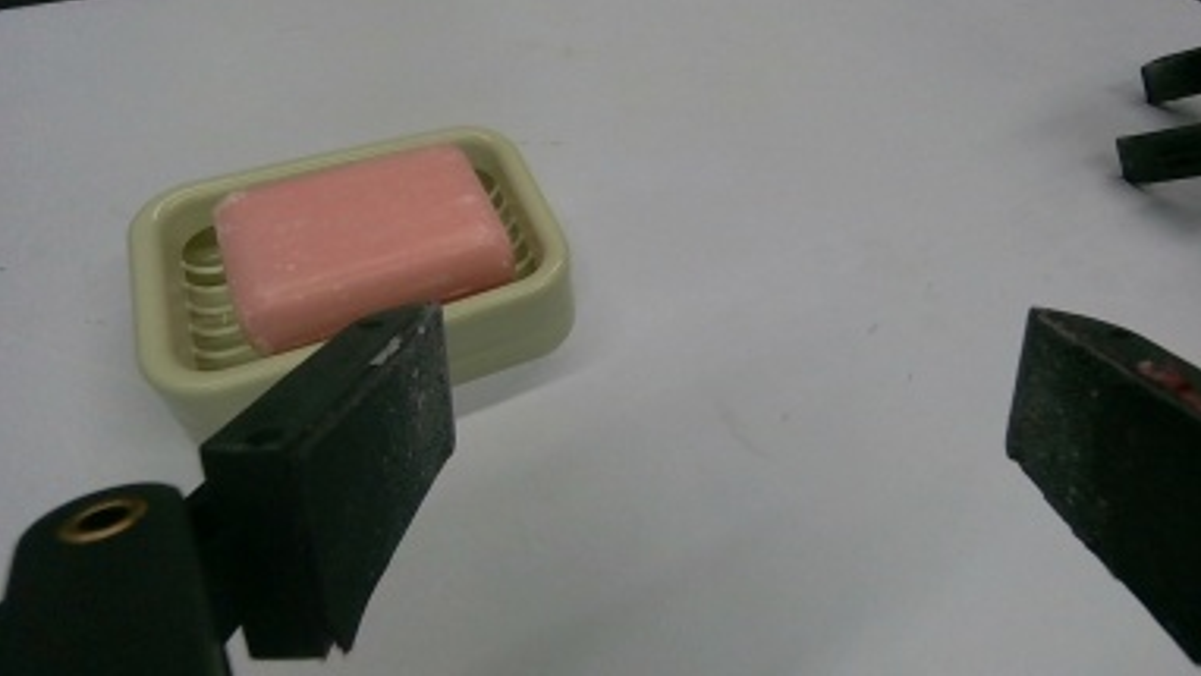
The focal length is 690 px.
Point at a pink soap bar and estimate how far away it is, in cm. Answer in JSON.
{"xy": [366, 237], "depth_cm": 19.7}
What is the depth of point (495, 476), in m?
0.204
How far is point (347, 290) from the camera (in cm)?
19.0
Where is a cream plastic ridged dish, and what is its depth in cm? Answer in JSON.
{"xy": [507, 322], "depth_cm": 21.1}
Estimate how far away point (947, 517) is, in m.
0.213
